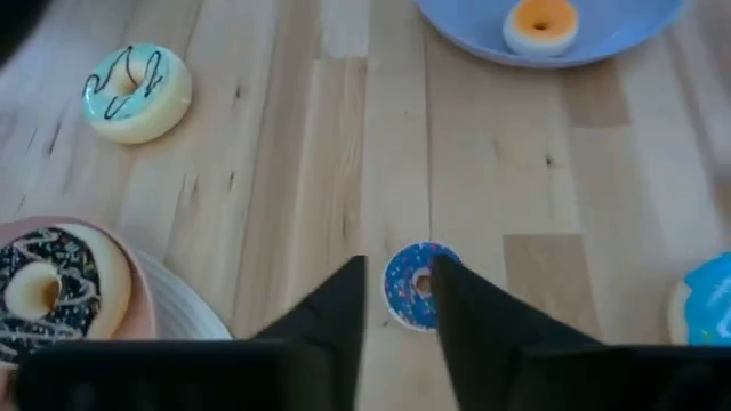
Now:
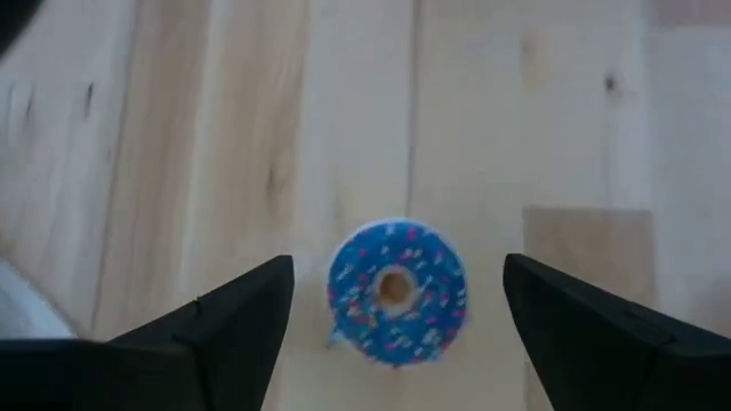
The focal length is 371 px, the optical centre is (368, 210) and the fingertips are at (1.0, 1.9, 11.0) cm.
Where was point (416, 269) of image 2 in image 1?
[437, 269]
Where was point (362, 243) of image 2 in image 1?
[405, 255]
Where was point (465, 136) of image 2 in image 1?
[463, 194]
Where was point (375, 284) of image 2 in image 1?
[413, 279]
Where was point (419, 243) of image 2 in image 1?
[437, 254]
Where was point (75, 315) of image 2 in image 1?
[222, 311]
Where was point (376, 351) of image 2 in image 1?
[415, 317]
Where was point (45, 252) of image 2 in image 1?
[204, 273]
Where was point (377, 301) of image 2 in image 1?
[415, 289]
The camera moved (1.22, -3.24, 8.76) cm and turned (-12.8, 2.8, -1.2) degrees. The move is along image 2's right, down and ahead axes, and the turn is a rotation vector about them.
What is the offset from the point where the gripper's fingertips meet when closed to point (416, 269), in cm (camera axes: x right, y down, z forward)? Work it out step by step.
Match in image 1: (437, 269)
Lens distortion: small
Without the rotation = (437, 269) rotated by (12.8, -2.8, 1.2) degrees = (417, 187)
Parallax in y = 187 - 269 = -82 px
Pixels from centre = 187 - 210 = -23 px
Depth = (focal length · move down - pixels from centre · move ahead) / parallax = (371 · (-3.24) - (-23) · 8.76) / (-82) = (-1202.04 - (-201.48)) / (-82) = -1000.56 / (-82) = 12.2 cm
Right of the camera = (x - centre x) · depth / focal length = (416 - 368) · 12.2 / 371 = 1.6 cm
Down from the camera = (y - centre y) · depth / focal length = (269 - 210) · 12.2 / 371 = 1.9 cm
From the fingertips = (right, down, depth) - fingertips = (1.6, 1.9, 12.2) - (1.0, 1.9, 11.0) = (0.6, 0.0, 1.2) cm
If I closed now, would that point be between the fingertips? maybe
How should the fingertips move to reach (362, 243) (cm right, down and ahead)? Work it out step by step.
Match in image 1: (405, 255)
Lens distortion: small
Without the rotation = (405, 255) rotated by (12.8, -2.8, 1.2) degrees = (387, 172)
Parallax in y = 172 - 243 = -71 px
Pixels from centre = 172 - 210 = -38 px
Depth = (focal length · move down - pixels from centre · move ahead) / parallax = (371 · (-3.24) - (-38) · 8.76) / (-71) = (-1202.04 - (-332.88)) / (-71) = -869.16 / (-71) = 12.2 cm
Right of the camera = (x - centre x) · depth / focal length = (362 - 368) · 12.2 / 371 = -0.2 cm
Down from the camera = (y - centre y) · depth / focal length = (243 - 210) · 12.2 / 371 = 1.1 cm
From the fingertips = (right, down, depth) - fingertips = (-0.2, 1.1, 12.2) - (1.0, 1.9, 11.0) = (-1.2, -0.8, 1.2) cm
If I closed now, would that point be between the fingertips? maybe
